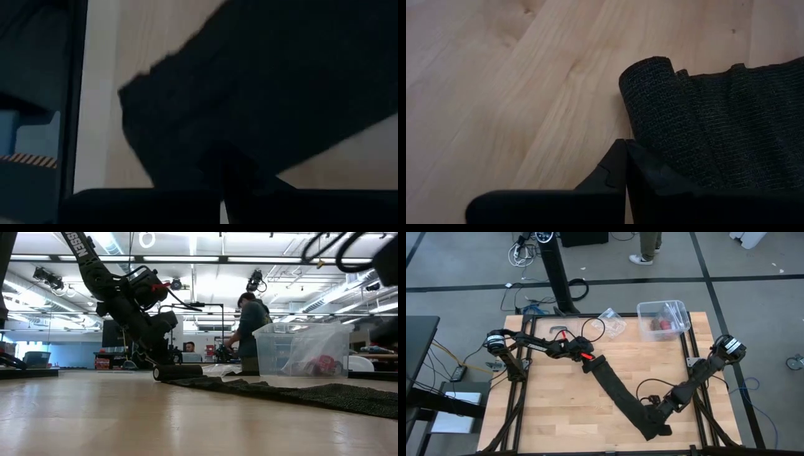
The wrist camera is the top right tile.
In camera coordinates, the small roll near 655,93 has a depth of 12 centimetres.
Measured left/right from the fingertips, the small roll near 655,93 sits 2 centimetres to the right.
